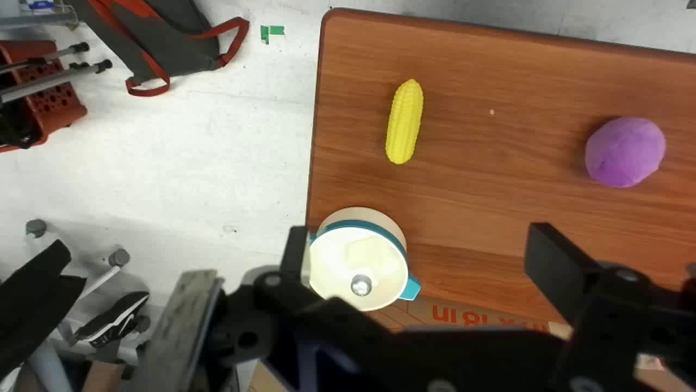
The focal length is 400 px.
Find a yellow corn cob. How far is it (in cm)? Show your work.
Location: (406, 104)
Edge pixels: (396, 163), (413, 79)
Apparent size = √((413 − 396)² + (163 − 79)²) = 86 px
Physical size ≈ 8.6 cm
Depth = focal length × physical size / apparent size = 400 × 8.6 / 86 = 40.0 cm
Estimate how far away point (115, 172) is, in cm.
147.9
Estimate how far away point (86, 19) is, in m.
1.048
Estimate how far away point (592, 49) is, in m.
0.383
